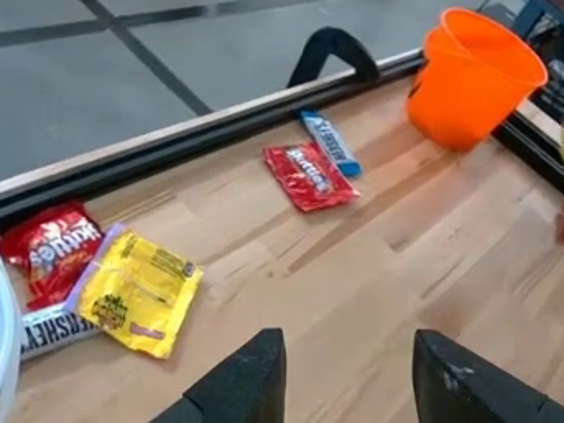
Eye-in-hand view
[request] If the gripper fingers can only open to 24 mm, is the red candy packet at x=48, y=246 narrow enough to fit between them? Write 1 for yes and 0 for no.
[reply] 0
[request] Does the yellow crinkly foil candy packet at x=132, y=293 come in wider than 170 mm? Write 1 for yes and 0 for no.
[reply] 0
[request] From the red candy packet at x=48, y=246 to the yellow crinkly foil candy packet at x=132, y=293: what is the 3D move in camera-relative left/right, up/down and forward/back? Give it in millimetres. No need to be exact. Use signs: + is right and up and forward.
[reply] (54, -32, 7)
